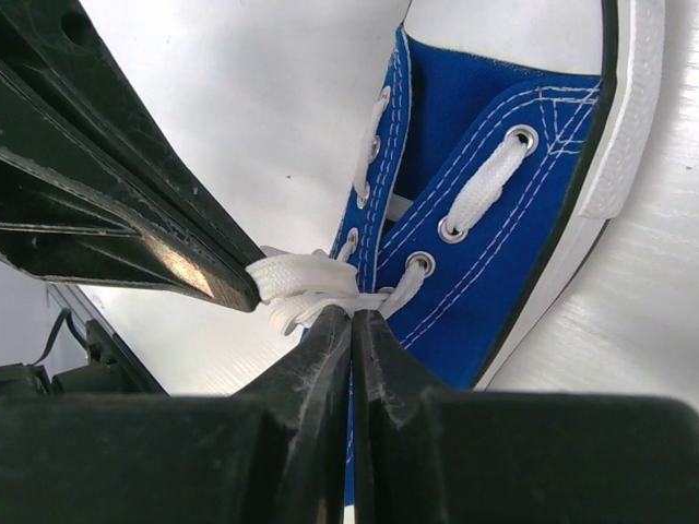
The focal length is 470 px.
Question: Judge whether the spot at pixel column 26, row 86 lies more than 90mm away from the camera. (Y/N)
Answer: Y

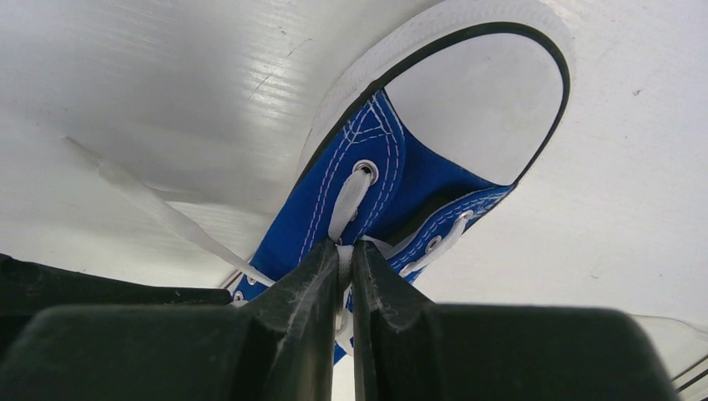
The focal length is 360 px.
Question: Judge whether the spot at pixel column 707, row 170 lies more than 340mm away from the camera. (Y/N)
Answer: N

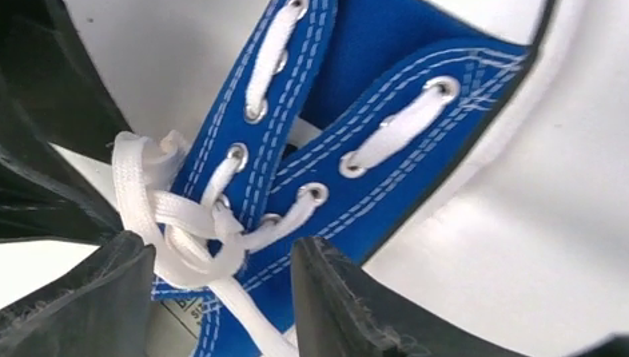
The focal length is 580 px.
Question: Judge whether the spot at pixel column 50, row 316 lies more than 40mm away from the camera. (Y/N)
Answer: Y

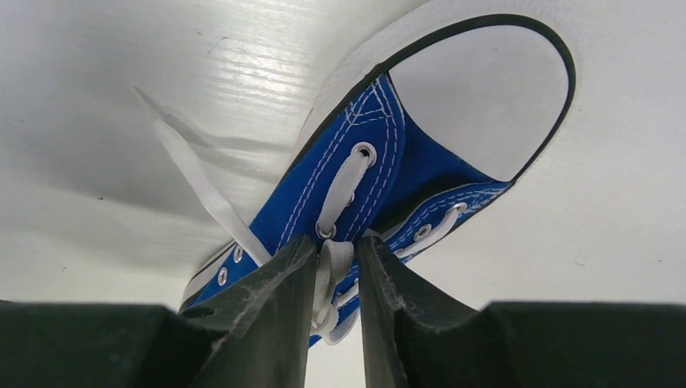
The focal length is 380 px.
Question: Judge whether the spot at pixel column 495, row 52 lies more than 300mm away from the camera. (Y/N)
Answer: N

